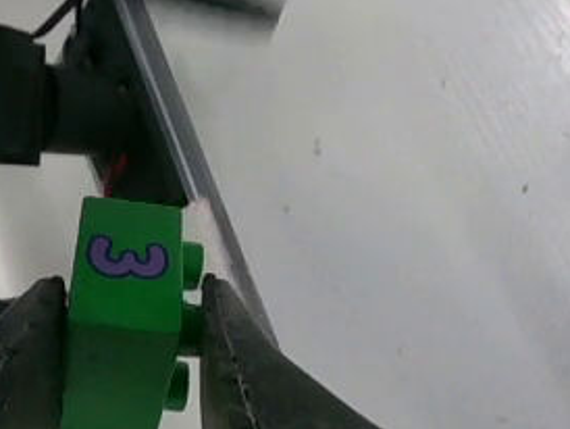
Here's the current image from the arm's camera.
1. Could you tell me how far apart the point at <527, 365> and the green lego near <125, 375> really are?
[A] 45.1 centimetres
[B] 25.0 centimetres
B
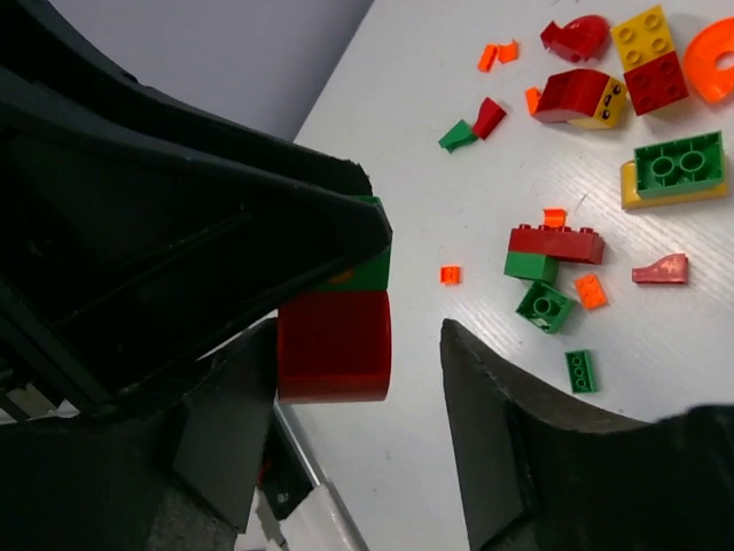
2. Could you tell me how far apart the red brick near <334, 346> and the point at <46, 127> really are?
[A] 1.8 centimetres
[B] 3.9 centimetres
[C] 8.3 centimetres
C
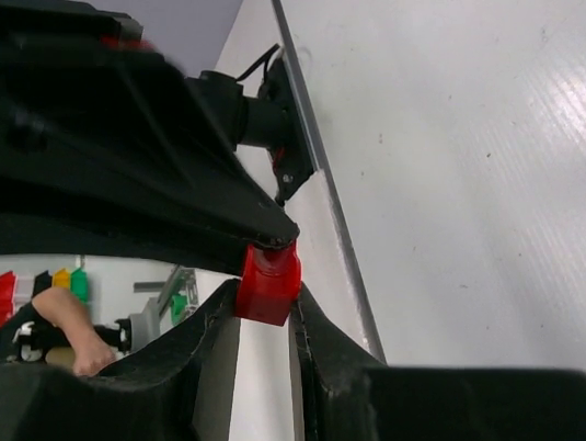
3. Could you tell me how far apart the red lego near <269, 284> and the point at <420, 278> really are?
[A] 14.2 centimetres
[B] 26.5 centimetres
B
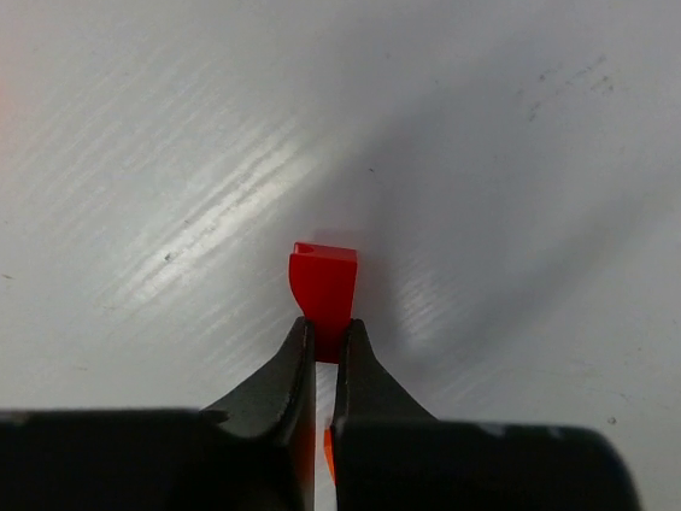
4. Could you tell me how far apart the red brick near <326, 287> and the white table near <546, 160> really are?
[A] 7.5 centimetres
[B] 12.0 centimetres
A
